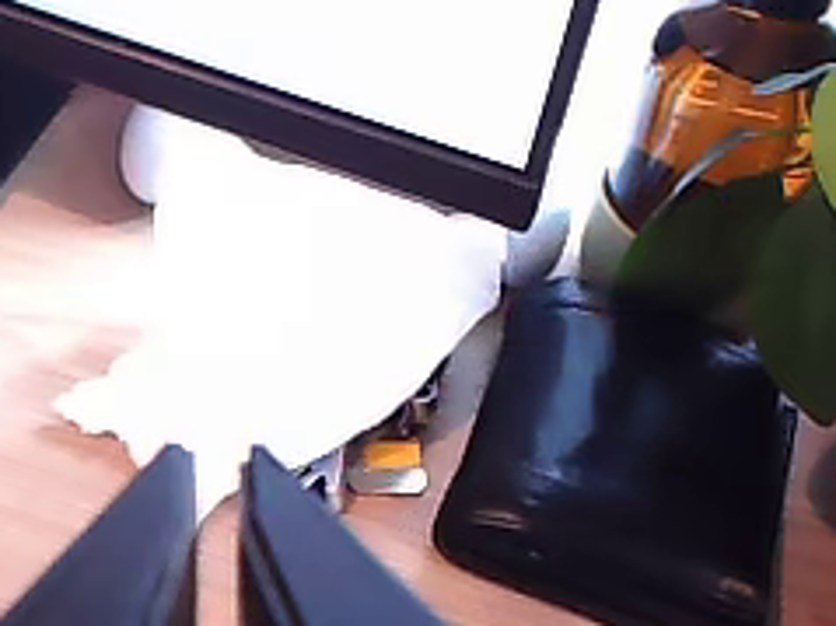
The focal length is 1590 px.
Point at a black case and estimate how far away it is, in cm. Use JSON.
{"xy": [613, 491], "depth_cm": 45.9}
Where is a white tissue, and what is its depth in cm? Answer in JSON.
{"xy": [313, 292], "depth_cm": 47.8}
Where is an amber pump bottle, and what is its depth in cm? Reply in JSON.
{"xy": [715, 124], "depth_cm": 46.9}
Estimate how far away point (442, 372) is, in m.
0.503
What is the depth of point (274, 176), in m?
0.490
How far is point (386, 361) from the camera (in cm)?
47.1
